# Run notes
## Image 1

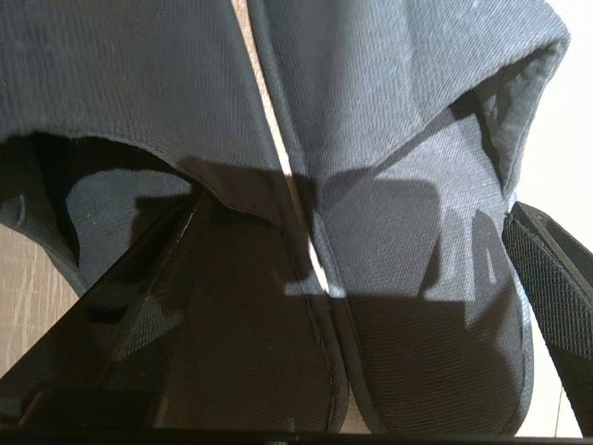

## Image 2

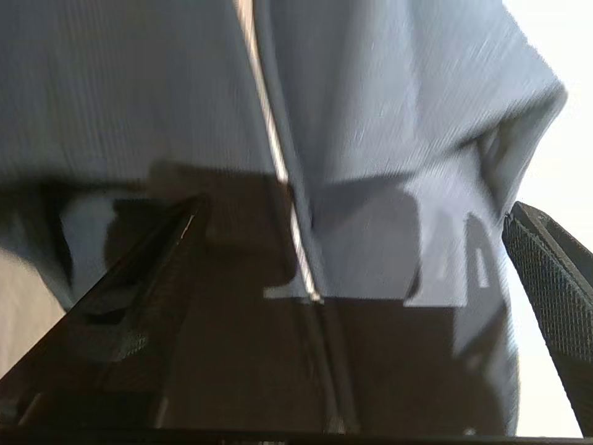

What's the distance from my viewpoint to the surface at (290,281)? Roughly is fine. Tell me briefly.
Looks like 109 millimeters.

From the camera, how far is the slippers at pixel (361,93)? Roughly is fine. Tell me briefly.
The depth is 99 millimeters.

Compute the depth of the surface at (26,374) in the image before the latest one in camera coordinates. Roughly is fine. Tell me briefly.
73 millimeters from the camera.

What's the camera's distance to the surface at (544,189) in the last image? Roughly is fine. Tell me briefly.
Roughly 173 millimeters.

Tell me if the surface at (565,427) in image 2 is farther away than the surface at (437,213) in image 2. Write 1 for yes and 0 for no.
1

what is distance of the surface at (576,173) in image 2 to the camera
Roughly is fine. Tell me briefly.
172 millimeters.

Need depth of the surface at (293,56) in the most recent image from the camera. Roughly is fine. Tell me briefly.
104 millimeters from the camera.

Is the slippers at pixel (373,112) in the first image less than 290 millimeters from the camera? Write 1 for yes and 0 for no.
1

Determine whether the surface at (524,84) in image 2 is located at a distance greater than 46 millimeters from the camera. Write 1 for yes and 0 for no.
1

